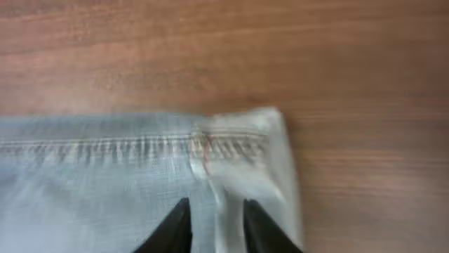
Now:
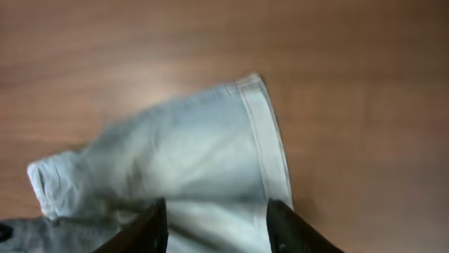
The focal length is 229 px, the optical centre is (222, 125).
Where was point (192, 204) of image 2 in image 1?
out of view
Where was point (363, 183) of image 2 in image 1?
out of view
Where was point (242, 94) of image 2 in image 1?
out of view
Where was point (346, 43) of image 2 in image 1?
[353, 159]
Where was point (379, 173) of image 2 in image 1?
out of view
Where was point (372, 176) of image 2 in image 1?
out of view
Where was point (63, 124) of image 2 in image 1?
out of view
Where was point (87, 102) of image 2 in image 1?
out of view
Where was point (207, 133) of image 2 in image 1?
out of view
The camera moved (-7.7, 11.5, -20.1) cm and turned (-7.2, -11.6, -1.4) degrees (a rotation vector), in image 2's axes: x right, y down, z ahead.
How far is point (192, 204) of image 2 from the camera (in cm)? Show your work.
In image 1: out of view, so can't triangulate
Depth by eye ~ 37.4 cm
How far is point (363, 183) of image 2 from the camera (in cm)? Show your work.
In image 1: out of view, so can't triangulate
Depth by eye ~ 29.6 cm
